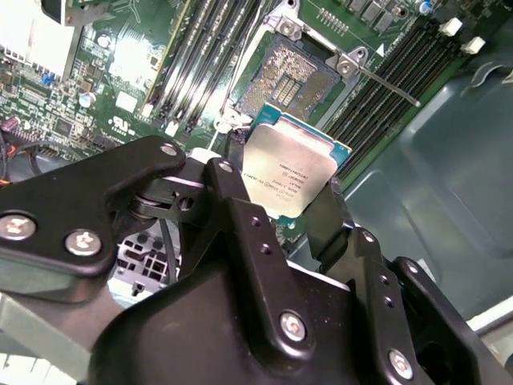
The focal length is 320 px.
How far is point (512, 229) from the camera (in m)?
0.140
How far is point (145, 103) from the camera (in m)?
0.220
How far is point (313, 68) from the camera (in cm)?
21.3
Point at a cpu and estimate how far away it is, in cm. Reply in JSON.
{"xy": [295, 170], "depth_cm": 14.5}
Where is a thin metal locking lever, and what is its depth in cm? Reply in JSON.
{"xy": [389, 85], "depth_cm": 21.9}
